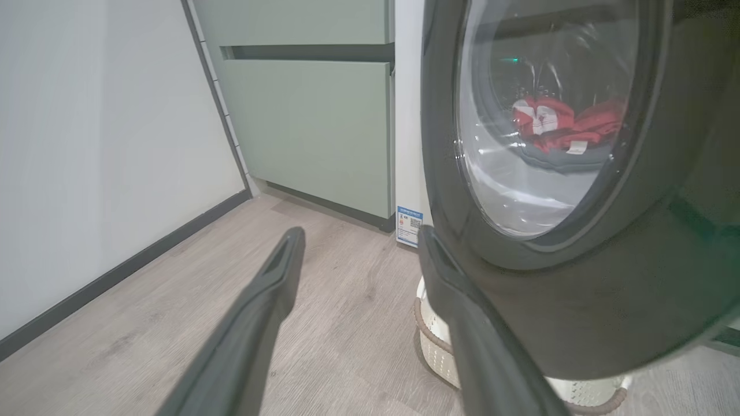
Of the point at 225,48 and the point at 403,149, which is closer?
the point at 403,149

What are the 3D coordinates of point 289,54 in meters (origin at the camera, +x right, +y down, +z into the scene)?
(-0.200, -0.412, 0.692)

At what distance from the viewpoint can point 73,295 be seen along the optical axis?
725 mm

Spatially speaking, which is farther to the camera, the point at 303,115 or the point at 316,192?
the point at 316,192

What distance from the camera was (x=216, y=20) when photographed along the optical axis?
0.730 meters

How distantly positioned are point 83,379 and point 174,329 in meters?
0.199

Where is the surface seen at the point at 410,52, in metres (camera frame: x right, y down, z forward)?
(0.073, -0.303, 0.507)

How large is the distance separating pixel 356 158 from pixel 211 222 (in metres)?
0.631

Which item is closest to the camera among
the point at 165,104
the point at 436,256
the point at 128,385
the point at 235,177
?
the point at 436,256

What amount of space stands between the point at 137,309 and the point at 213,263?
0.703 feet

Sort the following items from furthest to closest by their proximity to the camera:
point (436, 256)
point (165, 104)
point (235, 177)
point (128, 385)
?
point (235, 177) > point (165, 104) > point (128, 385) > point (436, 256)

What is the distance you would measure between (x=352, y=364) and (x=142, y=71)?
89.1 cm

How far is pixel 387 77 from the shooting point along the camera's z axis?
0.572m

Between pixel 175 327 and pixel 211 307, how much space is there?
0.090 meters

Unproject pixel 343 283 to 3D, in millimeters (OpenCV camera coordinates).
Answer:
(-72, 168, 754)

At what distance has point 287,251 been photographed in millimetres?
94

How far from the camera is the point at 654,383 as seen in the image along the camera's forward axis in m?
0.498

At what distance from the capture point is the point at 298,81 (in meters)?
0.703

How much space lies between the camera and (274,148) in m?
0.902

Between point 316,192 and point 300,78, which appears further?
point 316,192

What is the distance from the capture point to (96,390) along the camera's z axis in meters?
0.561

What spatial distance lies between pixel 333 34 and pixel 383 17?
124mm

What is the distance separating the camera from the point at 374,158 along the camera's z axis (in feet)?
2.311
